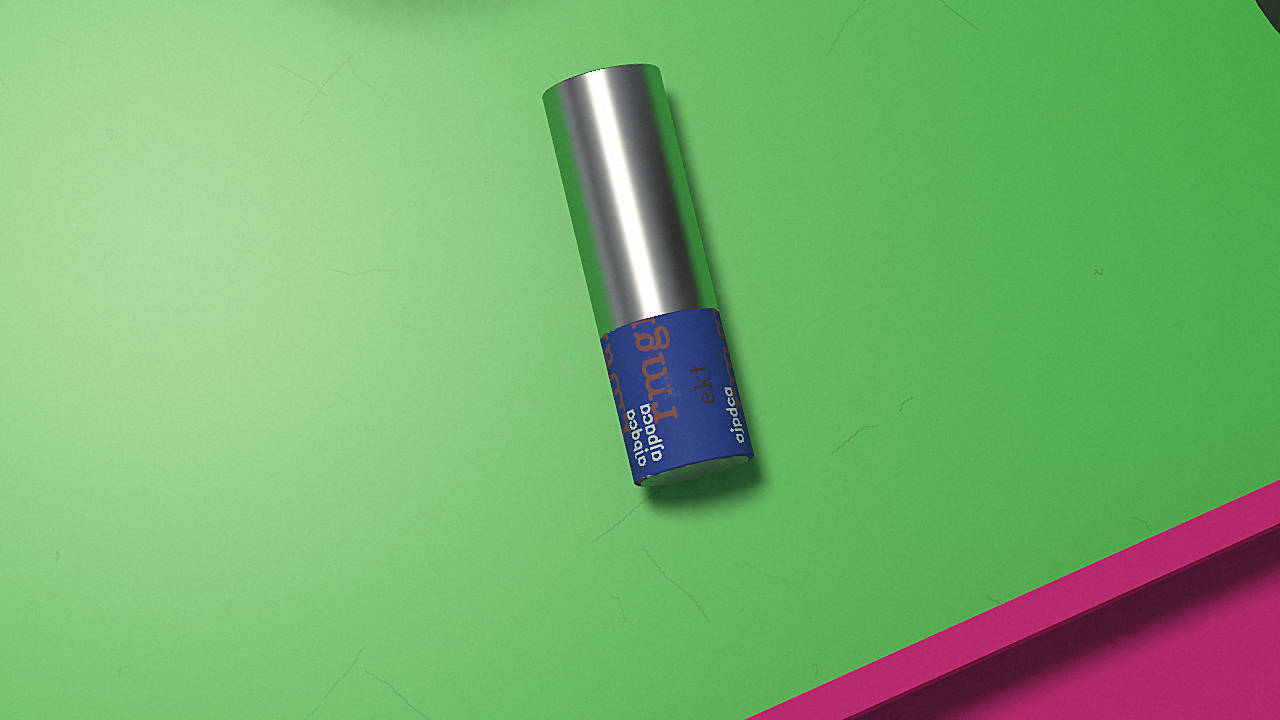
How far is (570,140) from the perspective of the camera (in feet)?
2.062

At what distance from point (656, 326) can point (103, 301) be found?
0.324 ft

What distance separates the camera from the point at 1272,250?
64.4 cm

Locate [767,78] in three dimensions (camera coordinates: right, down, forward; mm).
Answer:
(22, -50, 648)

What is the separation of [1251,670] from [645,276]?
0.124 meters

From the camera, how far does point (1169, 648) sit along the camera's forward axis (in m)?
0.629

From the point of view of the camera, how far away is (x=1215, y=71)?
0.649 m

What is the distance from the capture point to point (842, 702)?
23.88 inches

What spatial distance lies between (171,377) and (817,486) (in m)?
0.114

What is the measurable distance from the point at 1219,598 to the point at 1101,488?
2.8 centimetres

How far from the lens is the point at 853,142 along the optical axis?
0.647m

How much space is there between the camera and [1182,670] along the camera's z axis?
62.9cm

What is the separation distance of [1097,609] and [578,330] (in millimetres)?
102

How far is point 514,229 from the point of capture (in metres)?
0.644

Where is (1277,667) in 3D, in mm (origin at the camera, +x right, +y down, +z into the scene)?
(109, 53, 629)

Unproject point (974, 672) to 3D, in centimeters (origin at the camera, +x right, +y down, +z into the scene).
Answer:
(5.7, 5.3, 62.9)

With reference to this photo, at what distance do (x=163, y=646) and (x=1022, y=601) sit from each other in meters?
0.147

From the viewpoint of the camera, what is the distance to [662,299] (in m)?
0.621
